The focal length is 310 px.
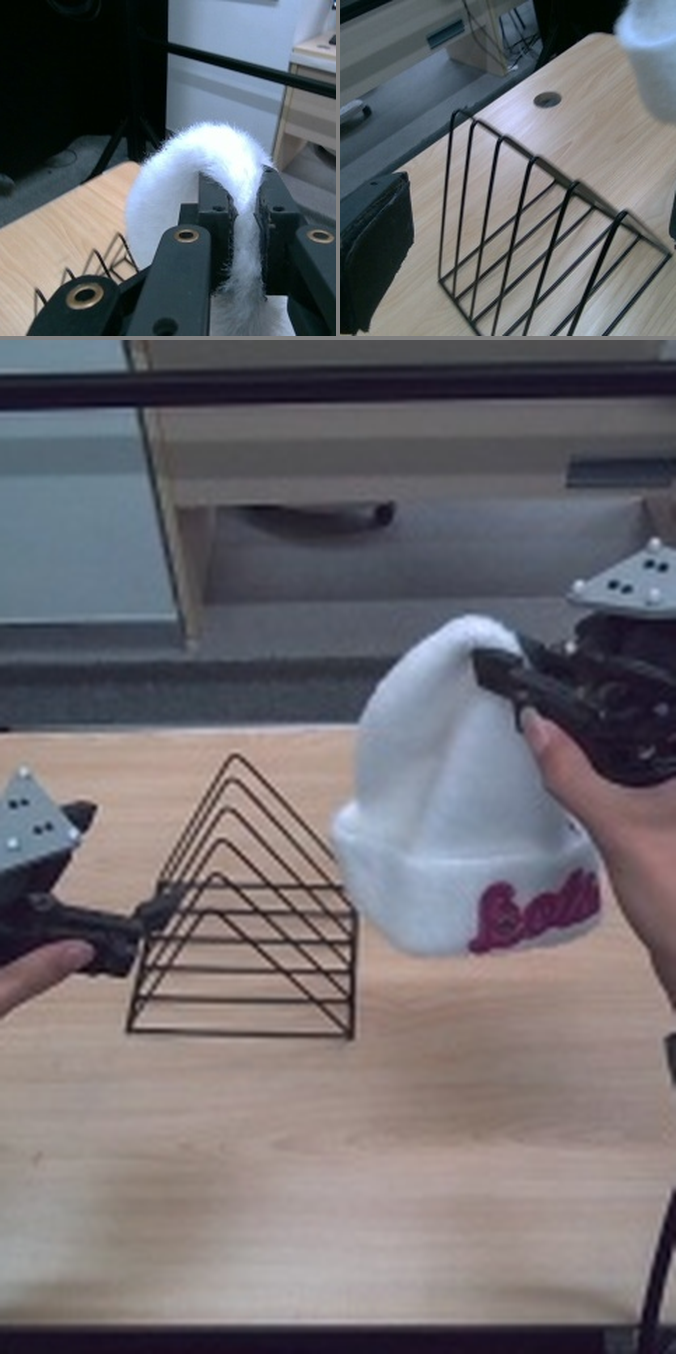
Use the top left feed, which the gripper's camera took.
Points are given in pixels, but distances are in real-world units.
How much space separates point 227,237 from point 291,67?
139.2 cm

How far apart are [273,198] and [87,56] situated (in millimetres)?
1731

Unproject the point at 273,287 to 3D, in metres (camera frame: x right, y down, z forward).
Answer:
(0.029, 0.033, 0.079)

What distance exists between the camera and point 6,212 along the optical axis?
156.2 cm

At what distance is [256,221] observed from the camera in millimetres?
87

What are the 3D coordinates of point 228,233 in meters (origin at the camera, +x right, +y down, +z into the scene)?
(0.017, 0.018, 0.082)

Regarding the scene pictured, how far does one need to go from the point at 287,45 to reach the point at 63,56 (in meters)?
1.061

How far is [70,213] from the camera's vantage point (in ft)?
2.102

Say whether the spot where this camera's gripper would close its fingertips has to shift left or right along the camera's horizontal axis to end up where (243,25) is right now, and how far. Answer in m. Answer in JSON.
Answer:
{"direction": "right", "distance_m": 0.319}

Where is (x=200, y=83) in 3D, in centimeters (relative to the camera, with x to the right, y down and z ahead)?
(18.7, -46.8, 167.3)

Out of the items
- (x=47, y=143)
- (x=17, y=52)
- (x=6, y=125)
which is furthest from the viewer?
(x=47, y=143)

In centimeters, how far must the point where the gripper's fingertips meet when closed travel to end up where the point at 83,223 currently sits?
54.9

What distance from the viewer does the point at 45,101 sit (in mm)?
1608

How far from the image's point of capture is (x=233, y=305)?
8.4 centimetres

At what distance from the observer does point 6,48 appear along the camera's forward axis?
1.355 m

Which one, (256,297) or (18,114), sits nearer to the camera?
(256,297)

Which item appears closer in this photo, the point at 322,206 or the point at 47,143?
the point at 322,206

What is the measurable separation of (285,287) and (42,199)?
169.3 cm

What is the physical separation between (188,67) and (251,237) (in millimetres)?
1699

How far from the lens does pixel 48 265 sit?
0.540 metres

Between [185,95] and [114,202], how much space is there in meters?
1.249

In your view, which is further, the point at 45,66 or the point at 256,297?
the point at 45,66

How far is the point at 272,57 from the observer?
1.317 m

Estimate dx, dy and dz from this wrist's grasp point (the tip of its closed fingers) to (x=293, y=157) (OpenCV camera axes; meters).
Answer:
(0.758, -0.072, 1.701)

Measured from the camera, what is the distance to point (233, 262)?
8.5 centimetres

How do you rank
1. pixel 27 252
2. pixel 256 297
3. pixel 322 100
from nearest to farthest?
1. pixel 256 297
2. pixel 27 252
3. pixel 322 100

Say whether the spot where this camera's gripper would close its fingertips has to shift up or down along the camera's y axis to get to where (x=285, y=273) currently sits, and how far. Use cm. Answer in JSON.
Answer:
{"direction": "down", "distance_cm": 2.2}
